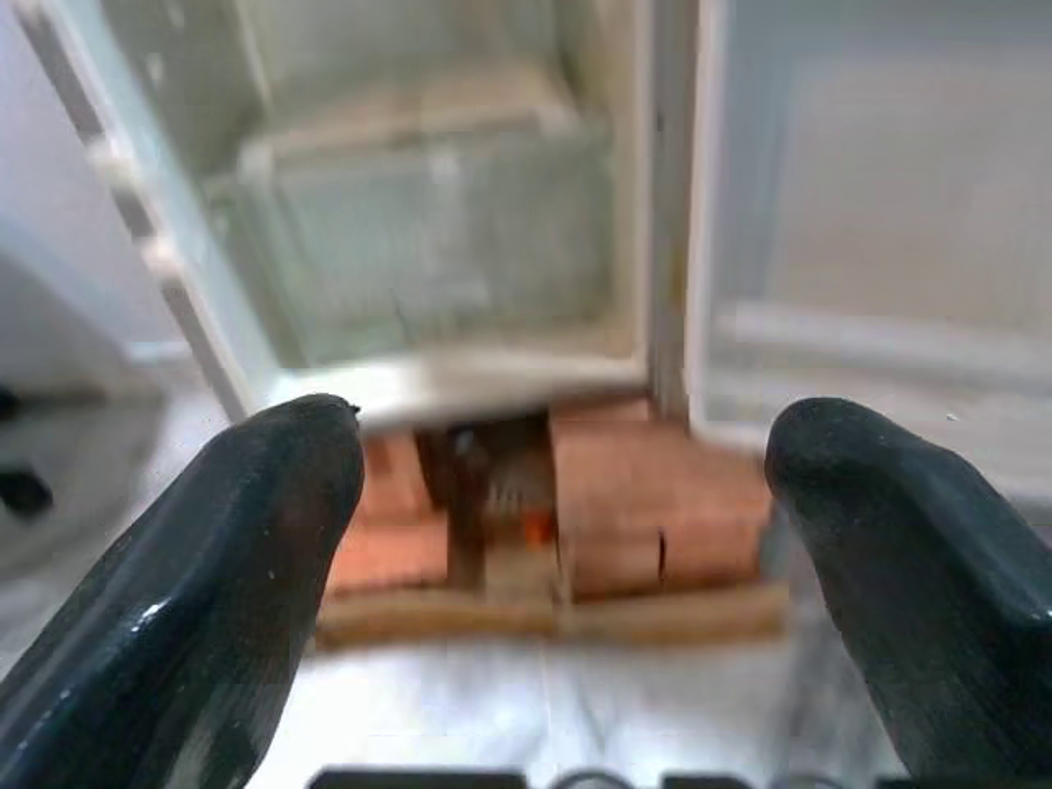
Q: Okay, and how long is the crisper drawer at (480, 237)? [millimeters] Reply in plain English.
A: The overall length of the crisper drawer at (480, 237) works out to 348 millimeters.
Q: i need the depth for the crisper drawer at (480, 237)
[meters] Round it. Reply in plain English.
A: The estimated depth of the crisper drawer at (480, 237) from the camera is 0.67 meters.
